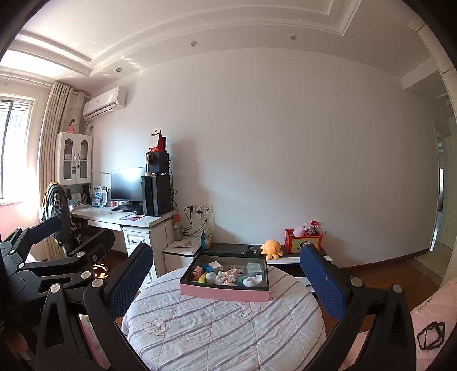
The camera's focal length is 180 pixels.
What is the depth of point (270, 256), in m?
1.38
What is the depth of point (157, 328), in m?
0.33
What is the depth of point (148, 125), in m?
1.80
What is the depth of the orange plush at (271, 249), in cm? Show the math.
True size ≈ 17.4 cm
Endpoints: (260, 250), (281, 249)
Size in the image = √((281 - 260)² + (250 - 249)²) = 21 px
Distance from the camera = focal length · true size / size in the image = 180 · 17.4 / 21 = 149.1 cm
